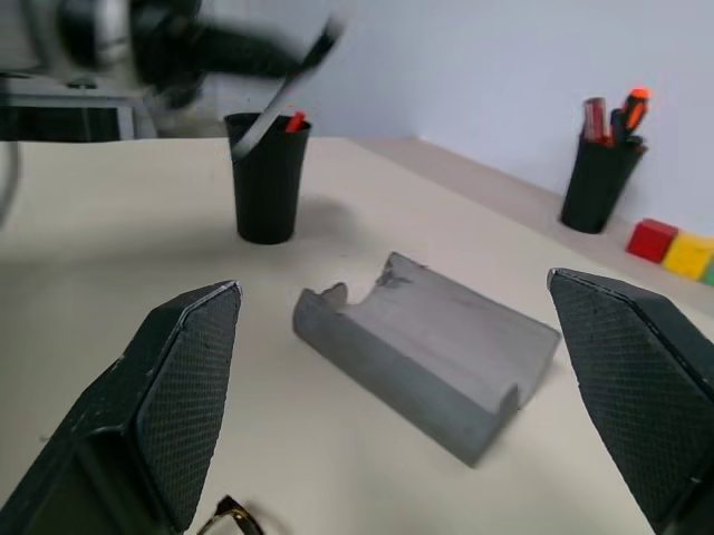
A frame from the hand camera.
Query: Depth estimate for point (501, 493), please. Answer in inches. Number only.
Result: 8.9
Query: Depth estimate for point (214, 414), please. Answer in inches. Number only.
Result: 3.3
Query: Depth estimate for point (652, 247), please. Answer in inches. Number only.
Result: 20.9
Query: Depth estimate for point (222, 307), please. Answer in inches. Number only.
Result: 3.5
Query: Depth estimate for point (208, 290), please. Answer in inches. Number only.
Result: 3.4
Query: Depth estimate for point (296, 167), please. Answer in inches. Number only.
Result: 16.3
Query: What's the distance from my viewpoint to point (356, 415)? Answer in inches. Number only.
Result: 10.3
